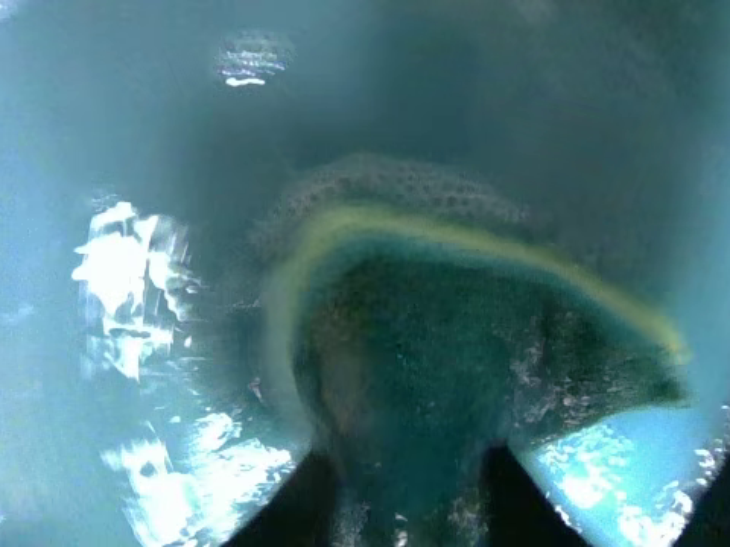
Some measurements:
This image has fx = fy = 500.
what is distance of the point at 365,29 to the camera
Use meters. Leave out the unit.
0.074
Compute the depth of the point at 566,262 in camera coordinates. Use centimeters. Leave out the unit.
8.4
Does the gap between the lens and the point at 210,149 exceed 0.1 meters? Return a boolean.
False
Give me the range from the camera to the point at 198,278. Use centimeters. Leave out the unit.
8.5
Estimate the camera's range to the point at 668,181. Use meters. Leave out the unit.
0.082
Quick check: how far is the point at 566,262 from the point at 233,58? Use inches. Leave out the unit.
2.5
